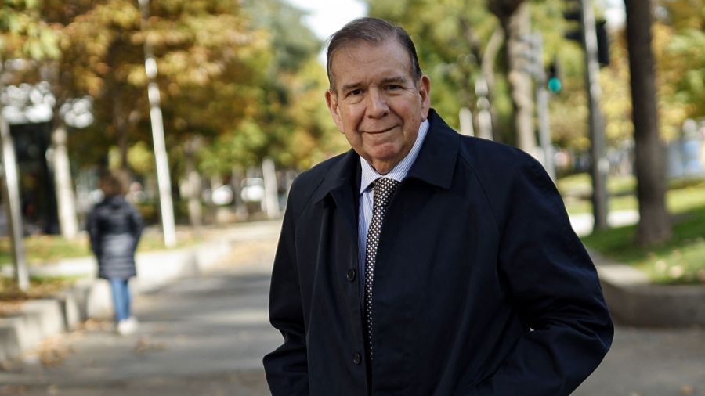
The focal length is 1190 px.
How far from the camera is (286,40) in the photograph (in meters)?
62.4

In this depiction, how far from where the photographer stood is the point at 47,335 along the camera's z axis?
545 inches

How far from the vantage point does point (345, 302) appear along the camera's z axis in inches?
107

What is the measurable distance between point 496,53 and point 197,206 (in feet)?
53.9

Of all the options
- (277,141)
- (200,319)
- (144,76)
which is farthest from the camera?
(277,141)

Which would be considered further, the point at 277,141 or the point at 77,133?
the point at 277,141

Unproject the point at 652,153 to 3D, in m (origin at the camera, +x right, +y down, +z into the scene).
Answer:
(3.71, -0.56, 14.90)

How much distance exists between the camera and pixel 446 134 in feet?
9.11

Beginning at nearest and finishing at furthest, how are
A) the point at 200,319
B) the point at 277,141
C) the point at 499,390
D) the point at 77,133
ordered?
the point at 499,390
the point at 200,319
the point at 77,133
the point at 277,141

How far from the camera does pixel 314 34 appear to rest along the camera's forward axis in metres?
65.5

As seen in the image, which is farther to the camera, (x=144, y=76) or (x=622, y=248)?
(x=144, y=76)

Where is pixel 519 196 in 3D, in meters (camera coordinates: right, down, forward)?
(0.37, 0.00, 2.67)

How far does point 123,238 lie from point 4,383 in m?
3.31

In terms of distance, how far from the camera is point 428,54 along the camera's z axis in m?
53.1

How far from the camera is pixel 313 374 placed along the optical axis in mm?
2797

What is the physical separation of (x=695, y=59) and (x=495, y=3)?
13043 mm

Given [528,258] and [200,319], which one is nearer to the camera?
[528,258]

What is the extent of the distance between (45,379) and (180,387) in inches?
66.7

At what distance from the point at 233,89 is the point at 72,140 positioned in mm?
8040

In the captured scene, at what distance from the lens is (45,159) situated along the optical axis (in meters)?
43.7

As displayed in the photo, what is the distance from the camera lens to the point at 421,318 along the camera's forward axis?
2600mm

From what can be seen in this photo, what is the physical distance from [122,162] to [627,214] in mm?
13167

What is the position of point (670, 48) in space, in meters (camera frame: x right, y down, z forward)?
(9.52, -4.50, 36.07)
